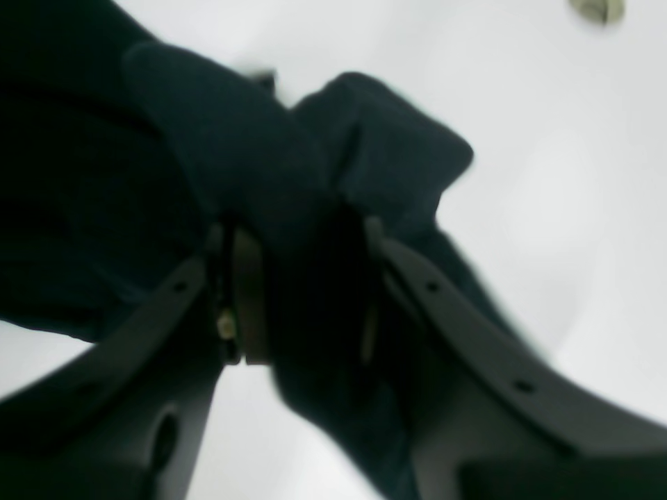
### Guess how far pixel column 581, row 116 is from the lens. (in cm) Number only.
37.6

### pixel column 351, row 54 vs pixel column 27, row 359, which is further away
pixel column 351, row 54

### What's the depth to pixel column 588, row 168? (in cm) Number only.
37.3

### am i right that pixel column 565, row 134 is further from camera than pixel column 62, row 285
yes

